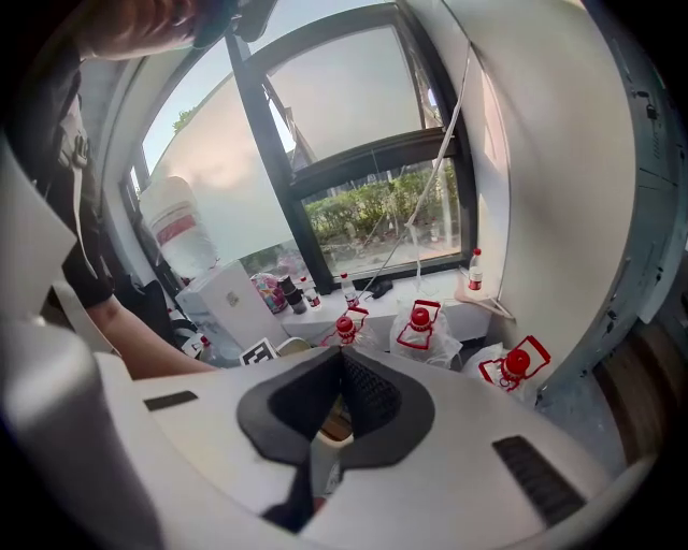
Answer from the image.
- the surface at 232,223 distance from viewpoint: 1062 mm.
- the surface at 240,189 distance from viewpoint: 921 mm.
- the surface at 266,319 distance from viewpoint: 829 mm.
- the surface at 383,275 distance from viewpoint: 978 mm.
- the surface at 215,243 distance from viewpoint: 1182 mm.
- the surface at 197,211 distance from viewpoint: 574 mm.
